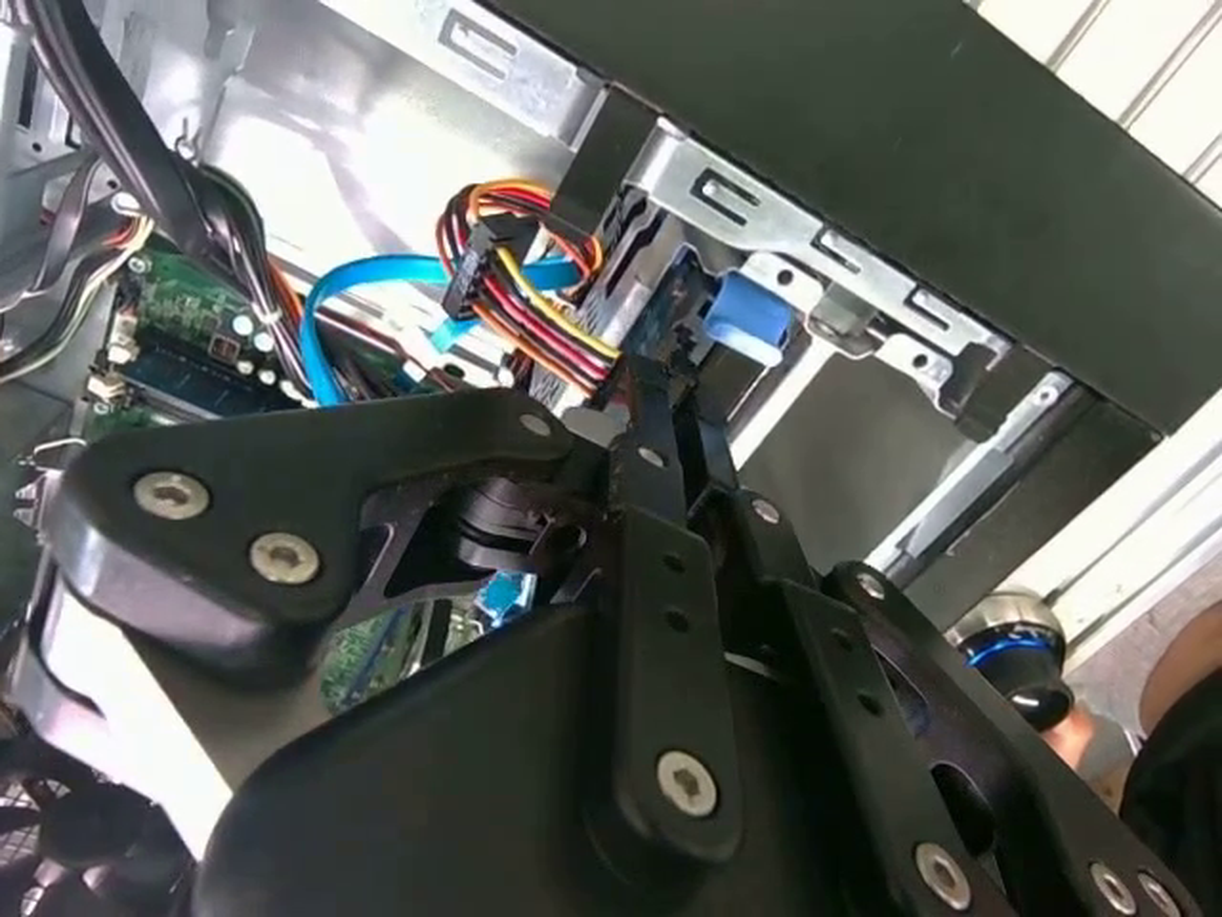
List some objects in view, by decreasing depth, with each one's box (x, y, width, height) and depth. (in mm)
- black cooling fan: [0, 736, 189, 181], 321 mm
- green motherboard: [80, 250, 340, 463], 305 mm
- black cable bundle: [0, 252, 113, 132], 299 mm
- multicolored power cable: [435, 180, 184, 214], 154 mm
- black cable bundle: [11, 0, 203, 262], 150 mm

